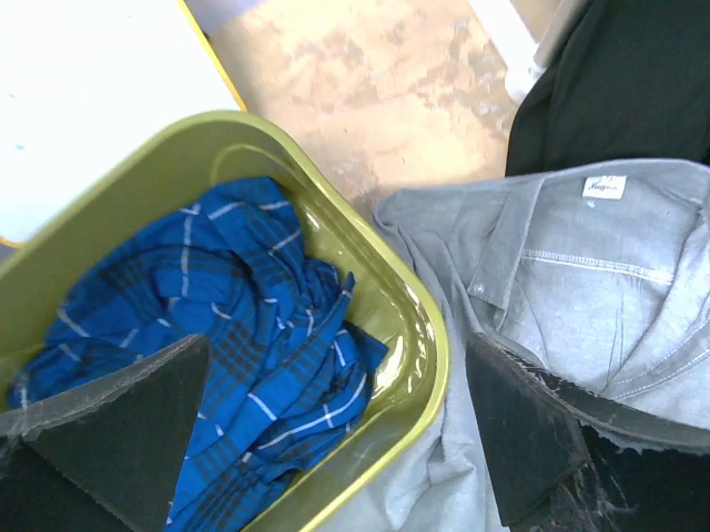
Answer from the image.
### Does the spot at pixel 69,40 lie beyond 200 millimetres of the camera? Format: JSON
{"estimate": true}

### Find the blue plaid garment and give the pixel. Format: JSON
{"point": [223, 311]}

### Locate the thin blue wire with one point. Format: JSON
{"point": null}

